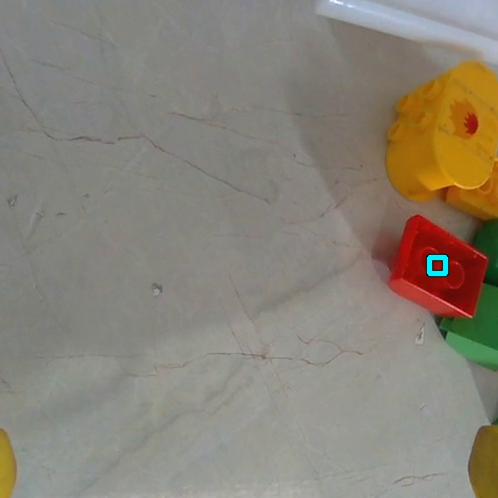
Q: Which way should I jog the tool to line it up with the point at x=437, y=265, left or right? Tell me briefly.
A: Right, as far as I can tell.
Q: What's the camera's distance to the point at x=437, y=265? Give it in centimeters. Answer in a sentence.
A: That's 20.8 cm.
